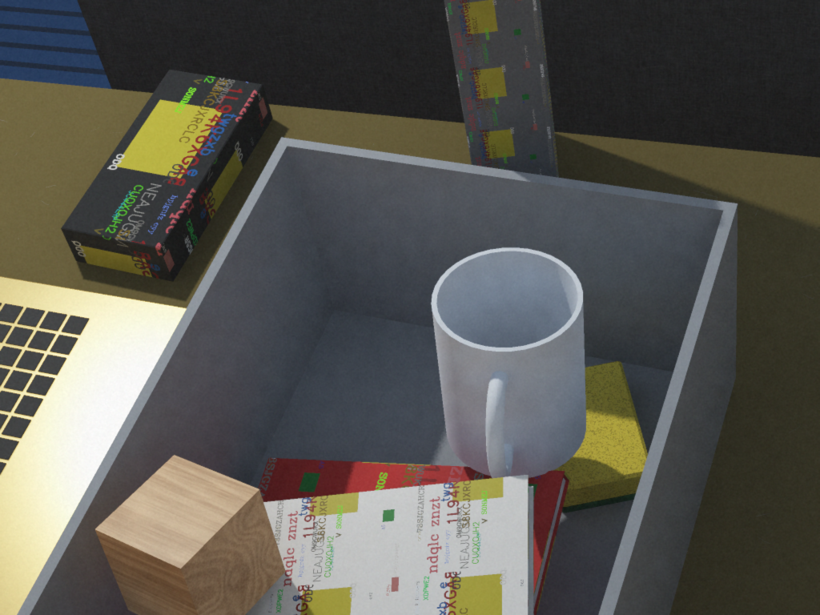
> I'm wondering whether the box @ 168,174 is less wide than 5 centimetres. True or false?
false
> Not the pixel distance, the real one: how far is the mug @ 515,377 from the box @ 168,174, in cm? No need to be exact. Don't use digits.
forty-five centimetres
